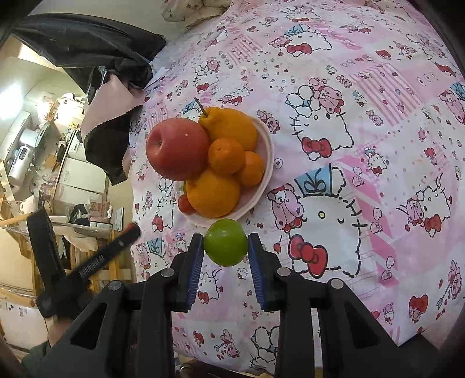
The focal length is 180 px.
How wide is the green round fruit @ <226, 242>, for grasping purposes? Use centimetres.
Roughly 3.3 centimetres.

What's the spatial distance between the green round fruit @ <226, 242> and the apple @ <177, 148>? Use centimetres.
Roughly 12.4 centimetres.

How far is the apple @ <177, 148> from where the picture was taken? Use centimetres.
Roughly 19.2 centimetres.

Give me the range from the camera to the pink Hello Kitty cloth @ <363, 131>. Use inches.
Roughly 6.6 inches.

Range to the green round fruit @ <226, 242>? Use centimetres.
Roughly 11.7 centimetres.

